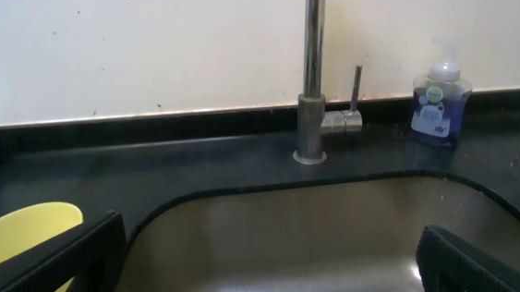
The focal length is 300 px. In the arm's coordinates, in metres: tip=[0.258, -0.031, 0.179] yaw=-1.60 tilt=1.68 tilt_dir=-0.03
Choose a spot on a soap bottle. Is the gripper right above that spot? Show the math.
Soap bottle: at (438, 106)
Going straight down, the gripper lands: below the picture
Gap right in the picture ~ 0.184 m
Gap up in the picture ~ 0.291 m
Picture right, in the arm's axes = (cos(yaw), sin(yaw)) = (cos(-1.60), sin(-1.60)) = (-0.029, -1.000)
Picture up, in the arm's axes = (-sin(yaw), cos(yaw)) = (1.000, -0.029)
Move = gap right * picture right + gap up * picture up = 0.184 * (-0.029, -1.000) + 0.291 * (1.000, -0.029) = (0.286, -0.192) m
Goal = tip + move = (0.258, -0.031) + (0.286, -0.192) = (0.544, -0.223) m
Length of the move = sqrt(0.286**2 + (-0.192)**2) = 0.344 m
Lined up (within 0.02 m)? 0.344 >= 0.02, so no
